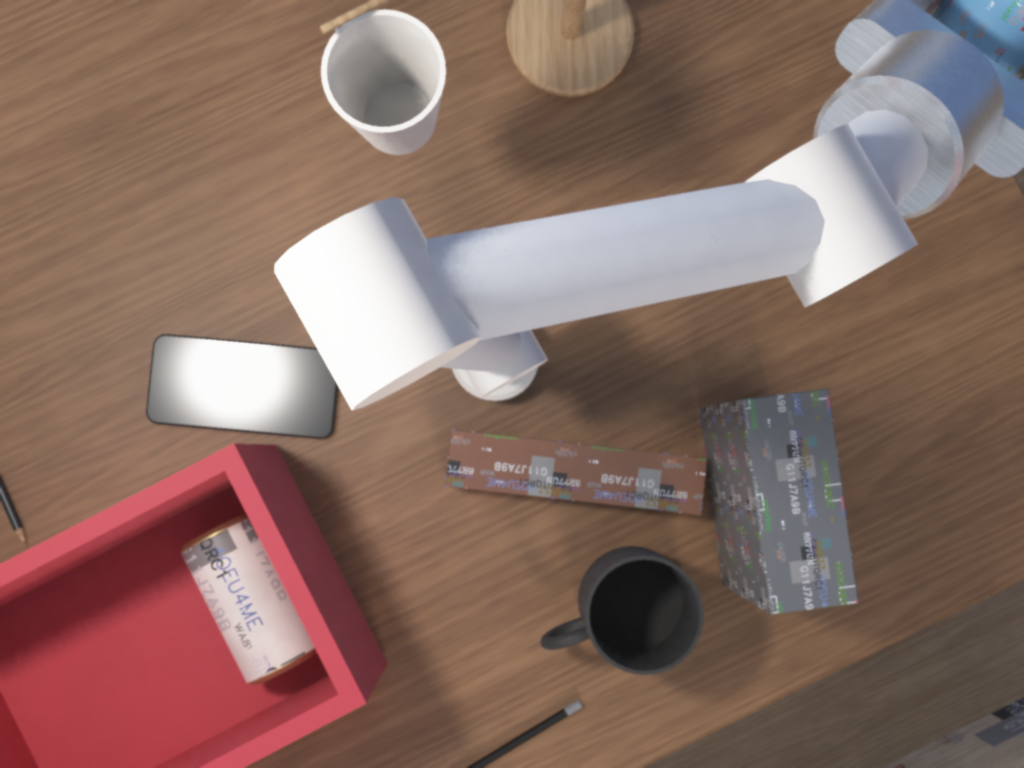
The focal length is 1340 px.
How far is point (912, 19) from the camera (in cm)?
67.6
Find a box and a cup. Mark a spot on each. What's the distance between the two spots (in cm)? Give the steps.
Box: at (779, 501), depth: about 89.3 cm
Cup: at (386, 79), depth: about 89.2 cm
Gap in the image plane: about 38.4 cm
Depth gap = 89.3 - 89.2 = 0.1 cm
Distance = sqrt(gap in the image plane^2 + depth gap^2) = sqrt(38.4^2 + 0.1^2) = 38.4 cm
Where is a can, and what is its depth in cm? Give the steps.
Location: (248, 600)
Edges: (212, 530), (283, 671)
Size in pixels = sqrt((283 - 212)^2 + (671 - 530)^2) = 158 px
True size: about 12.0 cm
Distance from the camera = focal length * true size / size in pixels = 1340 * 12.0 / 158 = 101.8 cm
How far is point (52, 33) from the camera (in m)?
1.110
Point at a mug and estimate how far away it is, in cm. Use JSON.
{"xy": [634, 612], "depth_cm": 108.4}
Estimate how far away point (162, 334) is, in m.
1.091
